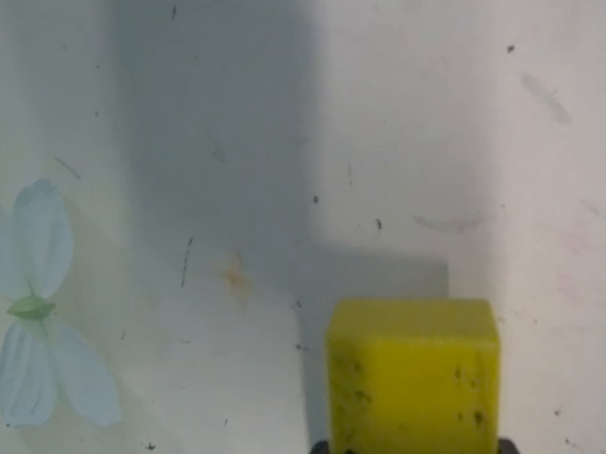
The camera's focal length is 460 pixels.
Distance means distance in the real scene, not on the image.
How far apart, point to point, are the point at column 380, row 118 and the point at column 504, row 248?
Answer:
Roughly 1.5 inches
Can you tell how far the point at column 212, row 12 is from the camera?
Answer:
Roughly 4.7 inches
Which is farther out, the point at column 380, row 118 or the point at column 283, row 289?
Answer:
The point at column 283, row 289
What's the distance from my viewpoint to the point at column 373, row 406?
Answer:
Roughly 3.0 inches
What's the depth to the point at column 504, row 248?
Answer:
Roughly 3.7 inches
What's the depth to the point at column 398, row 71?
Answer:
Roughly 3.8 inches
